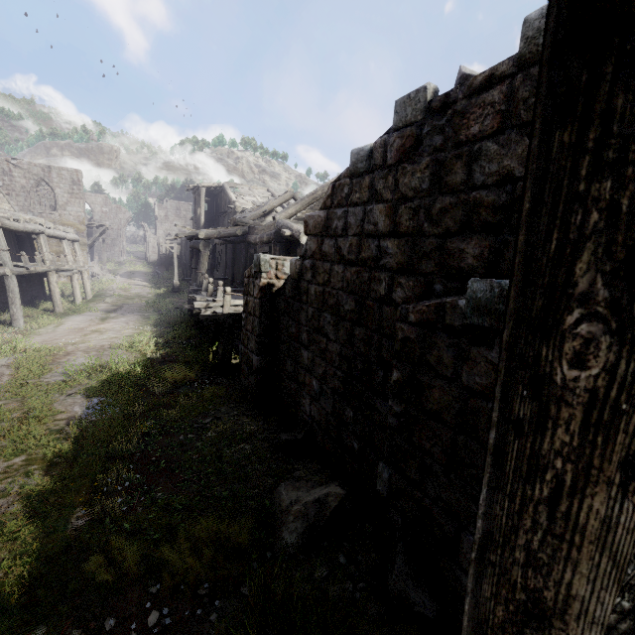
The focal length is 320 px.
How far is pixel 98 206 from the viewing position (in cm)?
5184

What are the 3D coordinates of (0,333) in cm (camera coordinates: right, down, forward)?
(-1343, 69, 1345)

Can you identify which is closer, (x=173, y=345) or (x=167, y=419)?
(x=167, y=419)

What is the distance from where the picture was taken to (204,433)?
20.8ft

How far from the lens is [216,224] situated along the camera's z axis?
3569 cm

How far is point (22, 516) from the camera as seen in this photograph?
3895 millimetres

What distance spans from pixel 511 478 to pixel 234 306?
1173 cm

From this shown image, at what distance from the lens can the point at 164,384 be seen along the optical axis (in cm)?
859

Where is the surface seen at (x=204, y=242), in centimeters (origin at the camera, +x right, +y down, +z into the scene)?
(-554, -368, 1561)

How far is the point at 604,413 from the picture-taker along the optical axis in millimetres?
539

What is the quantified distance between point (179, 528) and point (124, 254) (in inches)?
2420

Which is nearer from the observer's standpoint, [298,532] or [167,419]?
[298,532]

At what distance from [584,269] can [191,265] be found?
20.8m

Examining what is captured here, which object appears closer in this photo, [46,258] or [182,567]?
[182,567]

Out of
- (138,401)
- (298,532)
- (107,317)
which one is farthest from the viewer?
(107,317)

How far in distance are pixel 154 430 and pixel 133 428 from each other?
1.41 feet

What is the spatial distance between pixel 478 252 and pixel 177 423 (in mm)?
6433

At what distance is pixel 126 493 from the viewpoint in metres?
4.69

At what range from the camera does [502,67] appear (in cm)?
264

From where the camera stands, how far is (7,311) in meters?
17.3

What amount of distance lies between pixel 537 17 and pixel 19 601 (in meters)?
6.67

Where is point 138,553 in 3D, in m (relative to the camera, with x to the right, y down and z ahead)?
(-2.03, 2.67, 3.60)

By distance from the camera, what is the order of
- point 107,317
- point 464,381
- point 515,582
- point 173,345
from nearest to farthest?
point 515,582
point 464,381
point 173,345
point 107,317
